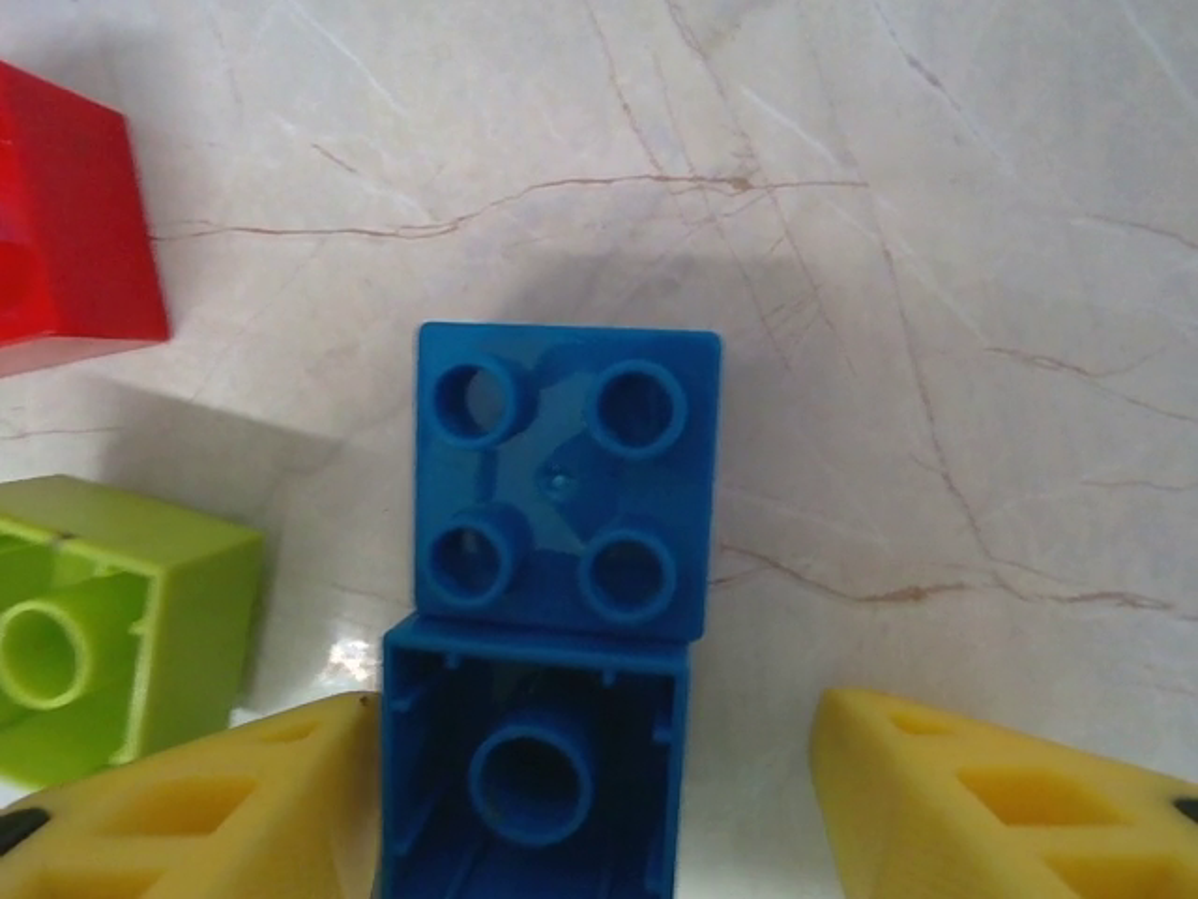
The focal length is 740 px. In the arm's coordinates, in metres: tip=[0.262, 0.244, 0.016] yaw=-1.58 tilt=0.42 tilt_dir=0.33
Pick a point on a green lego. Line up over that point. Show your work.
Green lego: at (126, 589)
Where the gripper would land: (602, 729)
Error right in the image ~ -0.056 m
Error up in the image ~ 0.019 m
Image right, in the arm's axes = (cos(yaw), sin(yaw)) = (cos(-1.58), sin(-1.58)) = (-0.009, -1.000)
Image up, in the arm's axes = (-sin(yaw), cos(yaw)) = (1.000, -0.009)
Move = error right * image right + error up * image up = -0.056 * (-0.009, -1.000) + 0.019 * (1.000, -0.009) = (0.020, 0.056) m
Target = tip + move = (0.262, 0.244) + (0.020, 0.056) = (0.282, 0.300) m
Length of the move = sqrt(0.020**2 + 0.056**2) = 0.059 m
Lined up already (within 0.02 m)? 0.059 >= 0.02, so no
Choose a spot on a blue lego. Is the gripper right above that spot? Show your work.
Blue lego: at (568, 439)
Where the gripper would land: (602, 729)
Error right in the image ~ -0.001 m
Error up in the image ~ 0.038 m
Image right, in the arm's axes = (cos(yaw), sin(yaw)) = (cos(-1.58), sin(-1.58)) = (-0.009, -1.000)
Image up, in the arm's axes = (-sin(yaw), cos(yaw)) = (1.000, -0.009)
Move = error right * image right + error up * image up = -0.001 * (-0.009, -1.000) + 0.038 * (1.000, -0.009) = (0.038, 0.001) m
Target = tip + move = (0.262, 0.244) + (0.038, 0.001) = (0.300, 0.245) m
Length of the move = sqrt(0.038**2 + 0.001**2) = 0.038 m
Lined up (within 0.02 m)? 0.038 >= 0.02, so no
